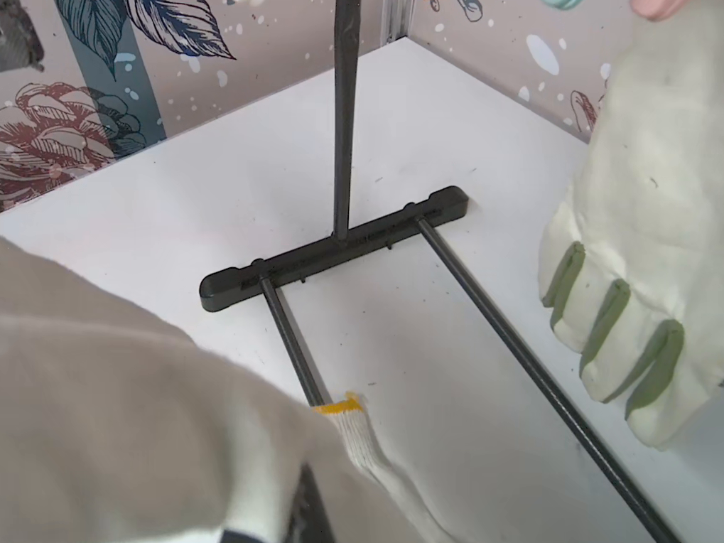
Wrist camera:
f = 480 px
Q1. Would you say the point at 283,288 sits under 93 centimetres away from the camera? True or false?
A1. true

Q2. Measure the point at 371,307 to the point at 712,526, straight line. Report lengths in cm.
A2. 28.4 centimetres

Q3. In this image, which is closer: the point at 371,307 or the point at 402,155?
A3. the point at 371,307

Q4. Range to the point at 452,373? Report lengths in cm.
A4. 46.9 centimetres

